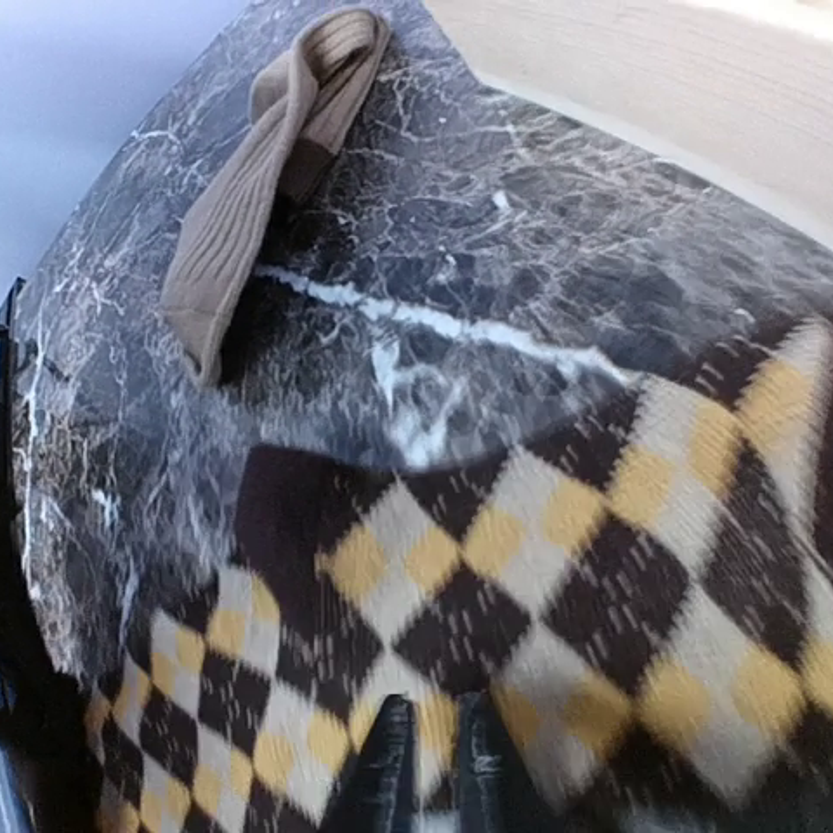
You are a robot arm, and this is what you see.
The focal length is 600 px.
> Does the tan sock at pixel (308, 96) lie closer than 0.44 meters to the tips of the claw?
yes
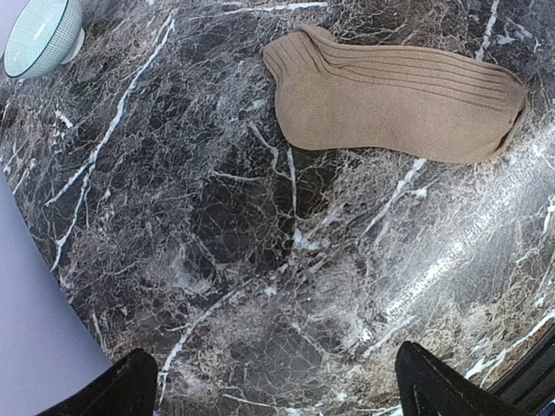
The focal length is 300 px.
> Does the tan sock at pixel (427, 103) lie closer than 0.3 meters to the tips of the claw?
yes
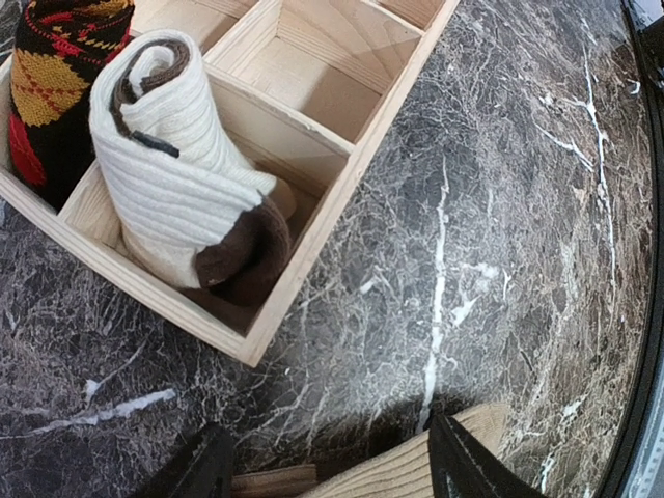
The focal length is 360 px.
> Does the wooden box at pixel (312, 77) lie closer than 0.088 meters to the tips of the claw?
no
